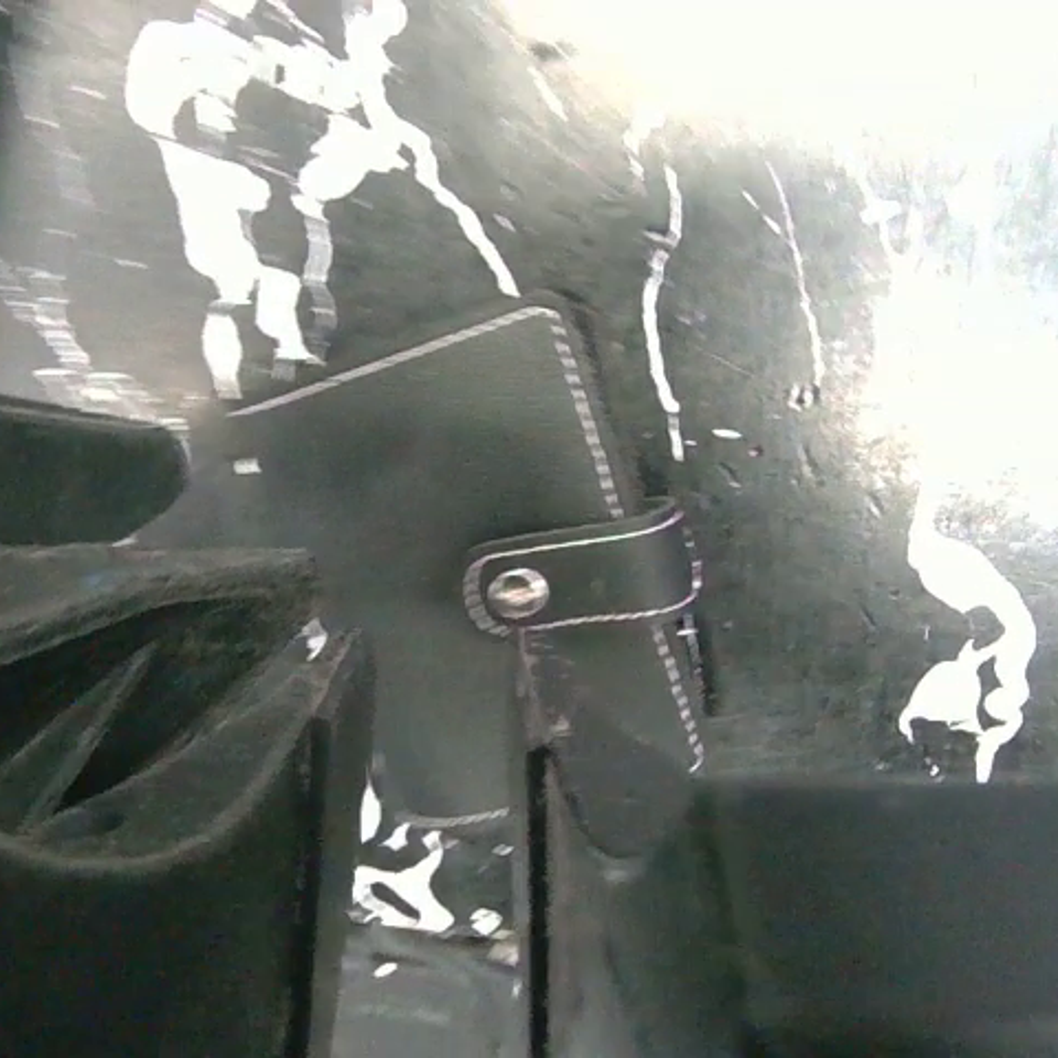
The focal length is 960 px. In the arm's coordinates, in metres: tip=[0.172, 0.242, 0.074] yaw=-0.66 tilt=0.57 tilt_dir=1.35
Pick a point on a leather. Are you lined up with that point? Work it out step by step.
Leather: at (616, 567)
Spot straight below the gripper: (500, 552)
Gap right in the picture ≈ 0.023 m
Gap up in the picture ≈ 0.000 m
Picture right, in the arm's axes = (cos(yaw), sin(yaw)) = (cos(-0.66), sin(-0.66)) = (0.790, -0.613)
Picture up, in the arm's axes = (-sin(yaw), cos(yaw)) = (0.613, 0.790)
Move = gap right × picture right + gap up × picture up = 0.023 × (0.790, -0.613) + 0.000 × (0.613, 0.790) = (0.018, -0.014) m
Target = tip + move = (0.172, 0.242) + (0.018, -0.014) = (0.190, 0.228) m
Length of the move = √(0.018² + (-0.014)²) = 0.023 m
Lined up (within 0.02 m)? 0.023 ≥ 0.02, so no
